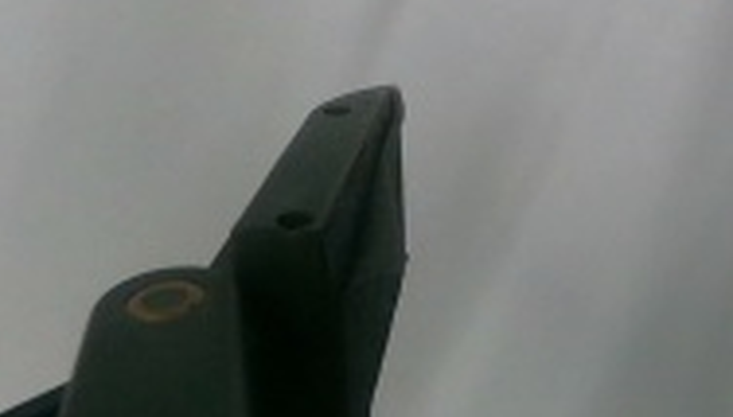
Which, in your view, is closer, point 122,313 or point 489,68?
point 122,313

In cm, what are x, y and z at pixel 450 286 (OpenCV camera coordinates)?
(1.8, 1.6, 18.2)

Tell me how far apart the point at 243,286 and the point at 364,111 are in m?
0.032

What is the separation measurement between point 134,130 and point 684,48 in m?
0.111

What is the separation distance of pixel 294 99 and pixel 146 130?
31mm

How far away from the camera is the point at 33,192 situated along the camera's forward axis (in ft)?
0.612

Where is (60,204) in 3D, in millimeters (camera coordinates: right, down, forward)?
(-61, -2, 187)

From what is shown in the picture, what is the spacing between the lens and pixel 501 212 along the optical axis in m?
0.174

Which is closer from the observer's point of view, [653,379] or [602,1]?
[602,1]

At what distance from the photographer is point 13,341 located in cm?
20.1

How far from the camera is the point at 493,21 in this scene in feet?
0.524

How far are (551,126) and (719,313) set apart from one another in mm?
56

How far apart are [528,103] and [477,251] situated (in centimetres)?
3.4

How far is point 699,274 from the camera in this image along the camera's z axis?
173 mm

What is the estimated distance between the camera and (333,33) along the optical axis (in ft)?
0.541

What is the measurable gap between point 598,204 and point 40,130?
0.372ft

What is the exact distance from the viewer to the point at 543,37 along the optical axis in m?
0.159

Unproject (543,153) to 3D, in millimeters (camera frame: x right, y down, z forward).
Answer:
(36, -11, 168)

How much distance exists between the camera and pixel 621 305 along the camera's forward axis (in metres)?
0.179

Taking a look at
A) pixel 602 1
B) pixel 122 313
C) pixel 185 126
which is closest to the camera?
pixel 122 313

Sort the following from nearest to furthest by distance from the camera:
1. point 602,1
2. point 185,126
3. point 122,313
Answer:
1. point 122,313
2. point 602,1
3. point 185,126

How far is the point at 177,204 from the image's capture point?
7.22 inches

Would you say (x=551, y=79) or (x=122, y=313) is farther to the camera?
(x=551, y=79)
